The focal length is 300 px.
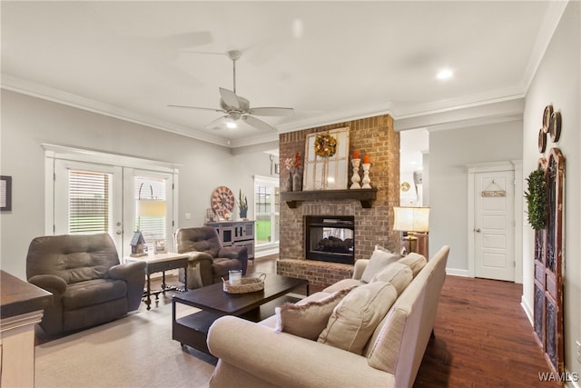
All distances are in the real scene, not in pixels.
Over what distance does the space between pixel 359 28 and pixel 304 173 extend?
2.76 m

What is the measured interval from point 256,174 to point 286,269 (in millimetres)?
3176

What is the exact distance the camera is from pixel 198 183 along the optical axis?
6008 millimetres

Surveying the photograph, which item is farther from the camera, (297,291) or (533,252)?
(297,291)

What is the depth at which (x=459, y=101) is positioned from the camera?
4.09m

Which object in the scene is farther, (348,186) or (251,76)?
(348,186)

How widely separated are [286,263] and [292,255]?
19 centimetres

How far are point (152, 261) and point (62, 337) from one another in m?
1.10

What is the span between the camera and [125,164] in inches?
188

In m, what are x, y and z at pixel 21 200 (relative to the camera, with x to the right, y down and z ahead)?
(-3.33, 0.08, 3.66)

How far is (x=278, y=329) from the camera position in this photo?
1.51m

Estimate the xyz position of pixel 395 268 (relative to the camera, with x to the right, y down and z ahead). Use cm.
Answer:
(72, 51, 203)

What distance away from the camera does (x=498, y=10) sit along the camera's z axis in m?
2.31

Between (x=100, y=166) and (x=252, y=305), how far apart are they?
3.50 metres

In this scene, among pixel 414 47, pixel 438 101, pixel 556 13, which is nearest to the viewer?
pixel 556 13

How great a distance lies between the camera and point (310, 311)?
152 cm

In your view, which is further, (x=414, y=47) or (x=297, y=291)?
(x=297, y=291)

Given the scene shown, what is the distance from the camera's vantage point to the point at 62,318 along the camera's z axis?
2.80m

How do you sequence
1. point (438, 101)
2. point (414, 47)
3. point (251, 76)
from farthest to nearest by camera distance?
point (438, 101)
point (251, 76)
point (414, 47)

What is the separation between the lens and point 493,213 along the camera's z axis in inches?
203

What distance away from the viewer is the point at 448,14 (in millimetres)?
2379

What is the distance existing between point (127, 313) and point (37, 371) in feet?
3.74

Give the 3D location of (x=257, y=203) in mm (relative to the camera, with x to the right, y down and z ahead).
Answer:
(-867, 261, 7742)
